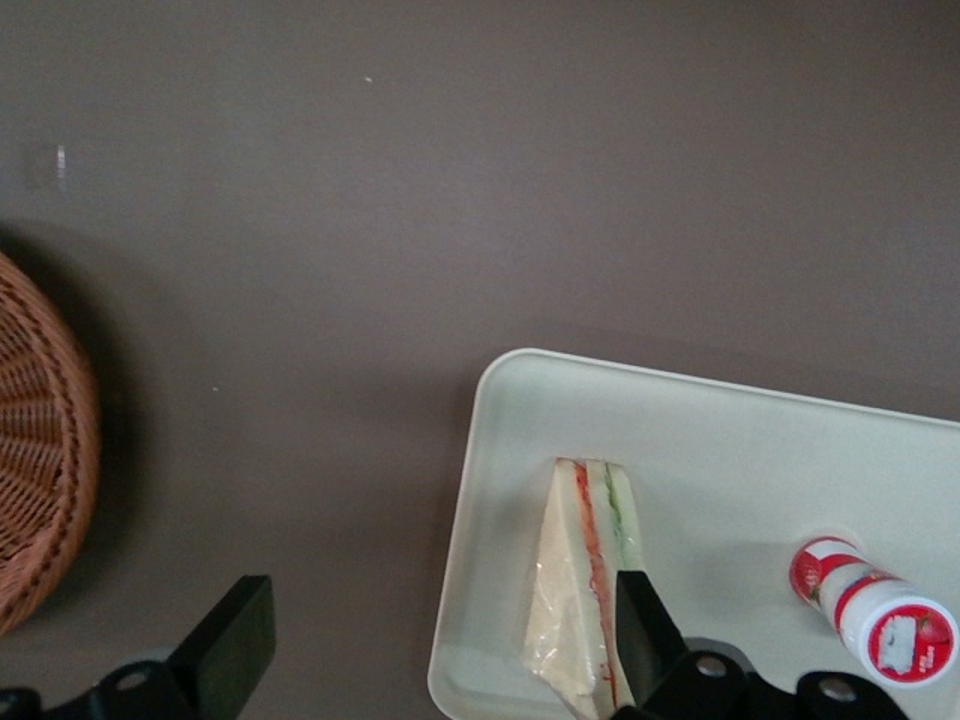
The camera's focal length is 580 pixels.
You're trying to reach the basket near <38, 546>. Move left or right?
Left.
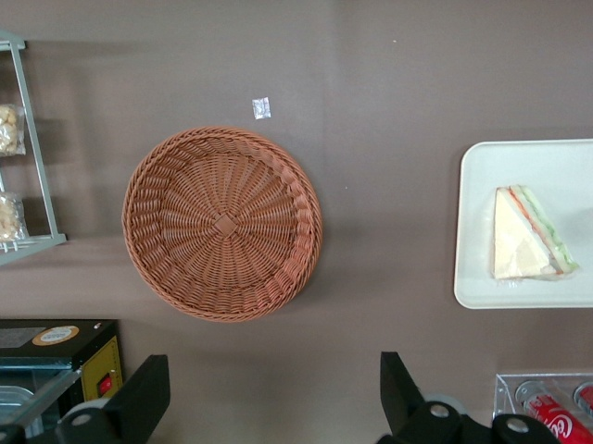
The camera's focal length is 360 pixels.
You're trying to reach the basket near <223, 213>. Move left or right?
Left.
